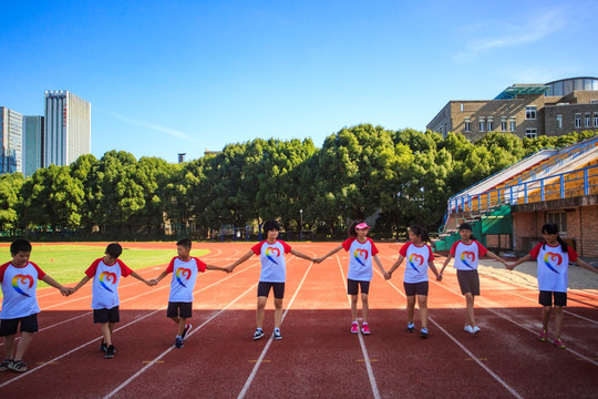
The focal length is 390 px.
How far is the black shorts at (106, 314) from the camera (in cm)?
551.2
